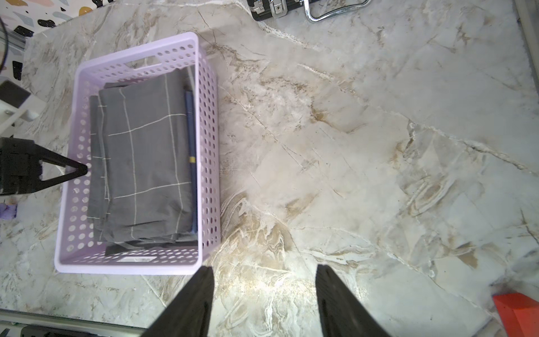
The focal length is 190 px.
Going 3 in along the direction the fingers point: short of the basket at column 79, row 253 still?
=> Yes.
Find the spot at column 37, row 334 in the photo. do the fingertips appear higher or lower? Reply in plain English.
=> The fingertips are higher in the photo.
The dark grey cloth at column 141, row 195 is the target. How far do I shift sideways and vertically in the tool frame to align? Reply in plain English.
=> Shift 8.0 in left and 3.4 in down.
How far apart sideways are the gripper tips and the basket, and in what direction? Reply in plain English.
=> Looks like 12.3 in left.
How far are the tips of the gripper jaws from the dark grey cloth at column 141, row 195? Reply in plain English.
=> That's about 11.4 in.
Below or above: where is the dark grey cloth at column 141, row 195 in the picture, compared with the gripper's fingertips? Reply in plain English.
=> The dark grey cloth at column 141, row 195 appears above the gripper's fingertips in the picture.
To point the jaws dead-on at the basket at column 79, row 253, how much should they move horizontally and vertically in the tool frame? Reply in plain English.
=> Move the gripper 12.3 in left and 6.8 in down.
